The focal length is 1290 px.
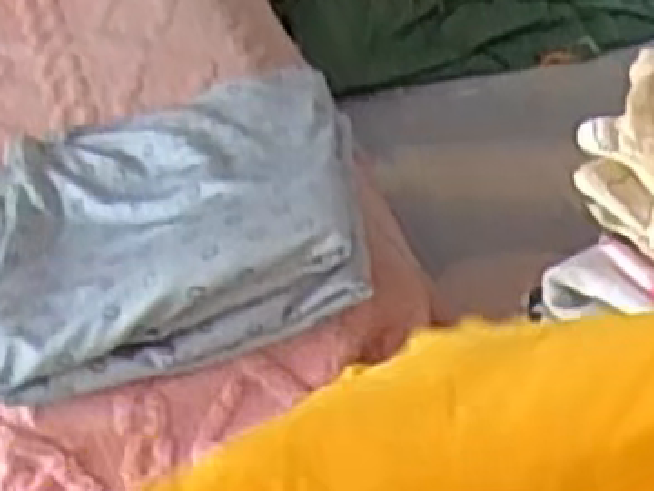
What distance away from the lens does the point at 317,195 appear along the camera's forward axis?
0.79 metres

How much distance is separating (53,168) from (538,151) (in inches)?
15.67

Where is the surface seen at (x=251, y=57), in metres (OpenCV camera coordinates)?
(-0.059, -0.147, 1.011)

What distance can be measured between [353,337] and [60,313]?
181 millimetres

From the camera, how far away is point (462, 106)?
115.4cm

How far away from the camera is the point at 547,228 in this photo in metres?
0.99

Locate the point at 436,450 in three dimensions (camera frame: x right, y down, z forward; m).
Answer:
(0.044, 0.082, 0.518)

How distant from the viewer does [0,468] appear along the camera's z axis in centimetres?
82.5

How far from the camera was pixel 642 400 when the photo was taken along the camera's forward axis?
50.9cm

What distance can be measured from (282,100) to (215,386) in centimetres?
21.8

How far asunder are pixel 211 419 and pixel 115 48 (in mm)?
370

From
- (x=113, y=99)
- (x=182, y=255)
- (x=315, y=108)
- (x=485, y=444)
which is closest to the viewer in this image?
(x=485, y=444)

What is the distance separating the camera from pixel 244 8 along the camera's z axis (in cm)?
107.0

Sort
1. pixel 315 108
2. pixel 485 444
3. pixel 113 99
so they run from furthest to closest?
pixel 113 99 → pixel 315 108 → pixel 485 444

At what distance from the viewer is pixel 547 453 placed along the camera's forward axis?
510 millimetres

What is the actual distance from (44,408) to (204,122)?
0.773 feet

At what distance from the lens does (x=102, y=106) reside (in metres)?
1.01

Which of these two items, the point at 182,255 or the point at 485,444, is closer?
the point at 485,444

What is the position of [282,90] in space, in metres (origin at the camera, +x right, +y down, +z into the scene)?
(-0.032, -0.112, 0.932)

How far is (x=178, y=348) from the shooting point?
0.80m

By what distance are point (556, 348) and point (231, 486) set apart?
14.3cm

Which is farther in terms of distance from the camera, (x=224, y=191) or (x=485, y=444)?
(x=224, y=191)

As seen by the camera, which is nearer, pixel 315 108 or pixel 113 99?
pixel 315 108
